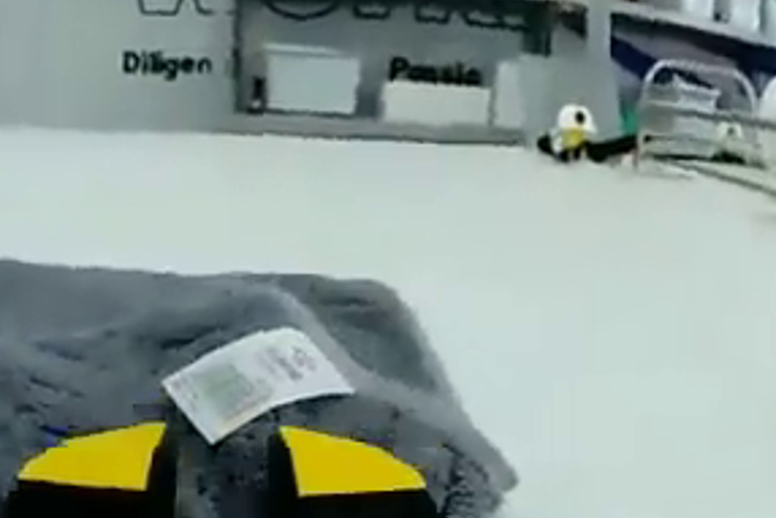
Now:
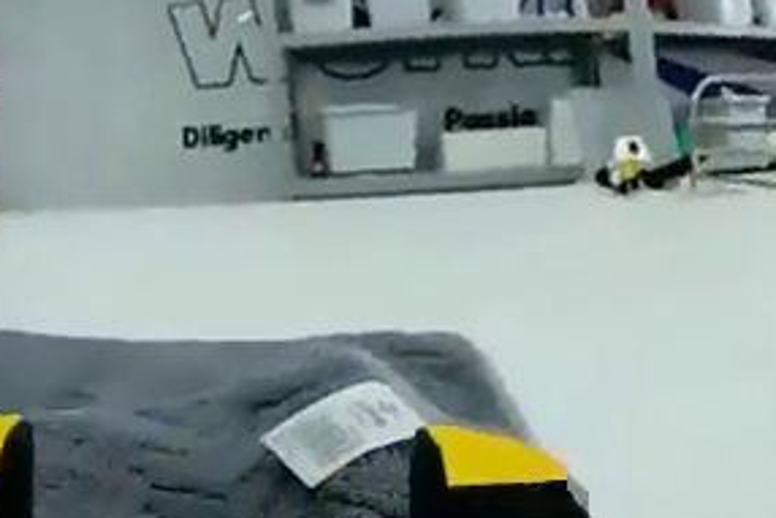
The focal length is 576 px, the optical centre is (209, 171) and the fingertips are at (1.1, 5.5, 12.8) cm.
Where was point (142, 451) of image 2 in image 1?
[36, 388]
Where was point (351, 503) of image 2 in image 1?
[253, 464]
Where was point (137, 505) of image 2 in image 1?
[23, 449]
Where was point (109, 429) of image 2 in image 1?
[4, 361]
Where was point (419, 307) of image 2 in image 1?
[345, 253]
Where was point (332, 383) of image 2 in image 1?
[246, 324]
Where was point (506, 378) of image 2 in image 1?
[429, 333]
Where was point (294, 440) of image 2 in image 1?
[196, 388]
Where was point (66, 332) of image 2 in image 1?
out of view
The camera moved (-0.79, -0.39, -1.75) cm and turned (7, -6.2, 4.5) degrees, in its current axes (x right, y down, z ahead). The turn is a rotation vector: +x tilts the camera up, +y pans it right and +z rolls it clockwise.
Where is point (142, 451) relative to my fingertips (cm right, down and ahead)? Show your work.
Same point in image 1: (36, 388)
Lens distortion: too large to triangulate
Estimated depth ≈ 19.2 cm
Right of the camera ≈ -2.5 cm
Down from the camera ≈ 10.3 cm
Offset = (right, down, depth) − fingertips = (-2.5, 10.3, 19.2) − (1.1, 5.5, 12.8) = (-3.6, 4.8, 6.4) cm
Is that point where the fingertips would close? no
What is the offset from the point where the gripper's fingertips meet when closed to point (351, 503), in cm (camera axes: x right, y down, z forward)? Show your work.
Same point in image 1: (253, 464)
Lens distortion: too large to triangulate
Estimated depth ≈ 13.8 cm
Right of the camera ≈ 4.0 cm
Down from the camera ≈ 9.3 cm
Offset = (right, down, depth) − fingertips = (4.0, 9.3, 13.8) − (1.1, 5.5, 12.8) = (2.9, 3.8, 1.0) cm
Is that point where the fingertips would close? no
